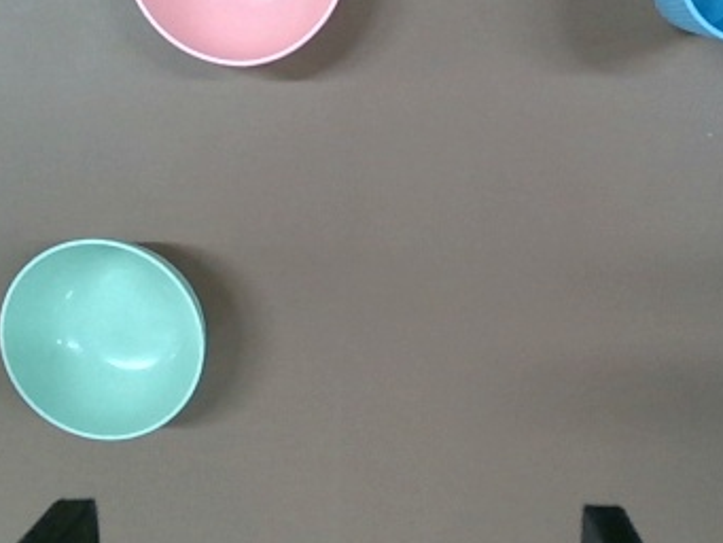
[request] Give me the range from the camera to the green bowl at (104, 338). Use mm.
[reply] It's roughly 593 mm from the lens.
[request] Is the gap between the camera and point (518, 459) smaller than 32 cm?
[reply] No
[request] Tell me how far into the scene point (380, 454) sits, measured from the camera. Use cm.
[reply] The camera is 59.8 cm from point (380, 454).
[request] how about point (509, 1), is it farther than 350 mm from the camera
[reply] Yes
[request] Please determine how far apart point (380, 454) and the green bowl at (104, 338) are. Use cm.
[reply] Roughly 21.3 cm.
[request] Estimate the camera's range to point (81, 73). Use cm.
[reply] 55.7 cm, roughly.
